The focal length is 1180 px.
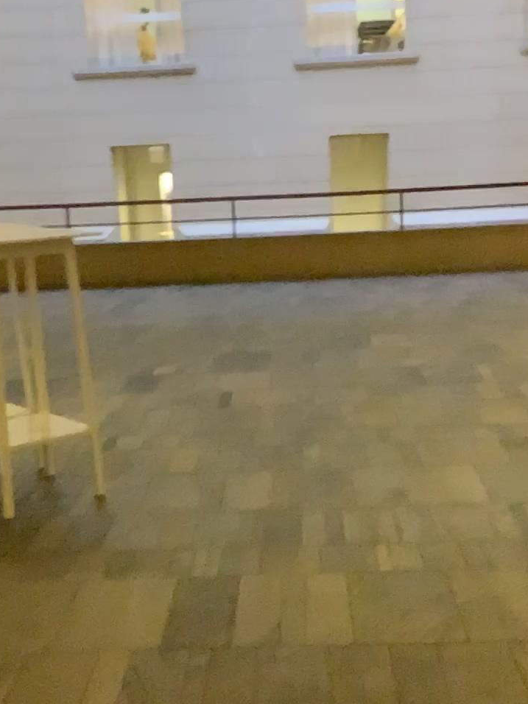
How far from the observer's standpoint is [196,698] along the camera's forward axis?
10.8 ft

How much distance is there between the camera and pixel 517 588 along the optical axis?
398 centimetres

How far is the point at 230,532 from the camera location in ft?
15.3

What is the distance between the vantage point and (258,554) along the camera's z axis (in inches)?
173
